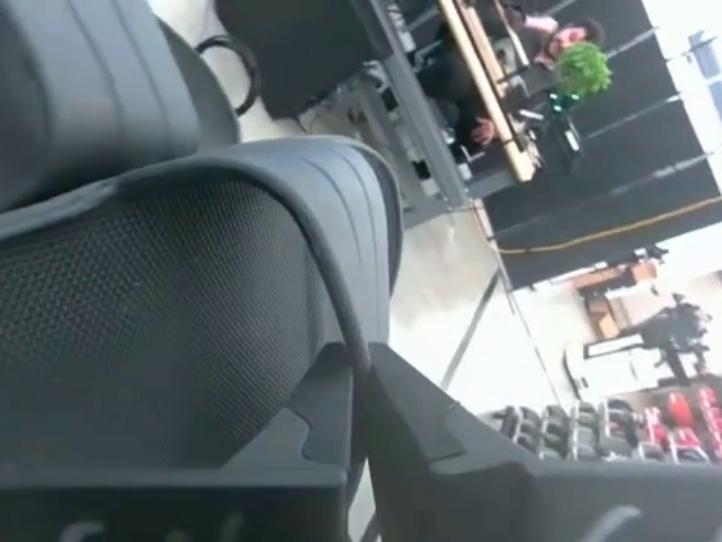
Prompt: How far are point (481,150) and point (498,75) from each other in metres?
Response: Roughly 0.36 m.

Prompt: Depth order question: does point (484,225) come after point (579,46) going away from the camera?
Response: Yes.

Prompt: how far is it point (484,225) to point (579,46)
(Unit: metres)
Response: Roughly 2.32 m.

Prompt: Could you estimate how far point (498,75) is from the camera in metres?
Response: Roughly 2.29 m.

Prompt: Give me the range from the camera to point (690,327). (Unit: metres)
Response: Roughly 4.06 m.

Prompt: For this image, is the camera closer to point (657,161) or not, when compared with point (481,150)?
Response: No.

Prompt: From the camera, how far is point (683,199) in metres?
Response: Roughly 3.73 m.

